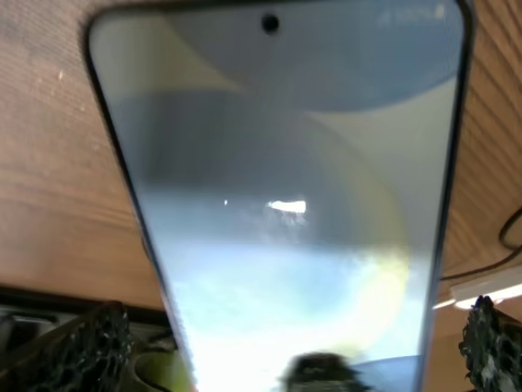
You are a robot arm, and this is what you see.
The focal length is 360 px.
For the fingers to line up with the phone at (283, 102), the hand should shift 3mm to the left.
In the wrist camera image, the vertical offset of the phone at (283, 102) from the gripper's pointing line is 58mm up.
